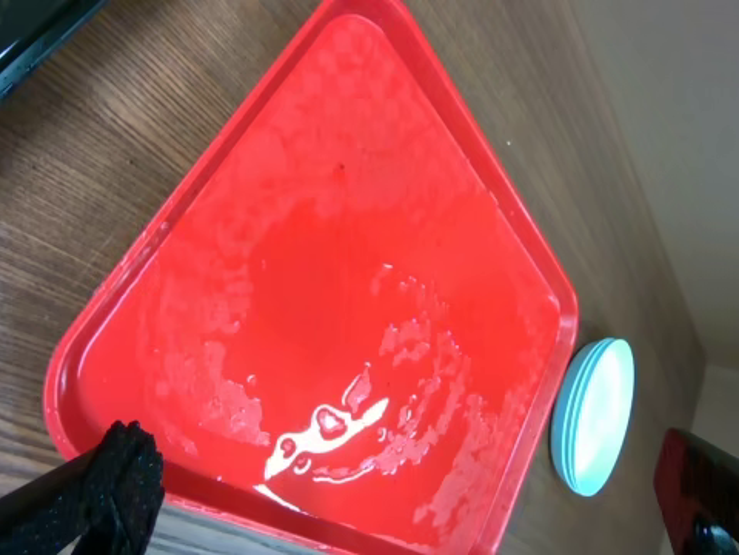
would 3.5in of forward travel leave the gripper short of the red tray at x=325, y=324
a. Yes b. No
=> a.
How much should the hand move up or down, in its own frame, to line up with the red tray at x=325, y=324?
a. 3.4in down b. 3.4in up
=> a.
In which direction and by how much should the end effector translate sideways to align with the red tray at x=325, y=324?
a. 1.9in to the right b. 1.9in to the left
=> b.
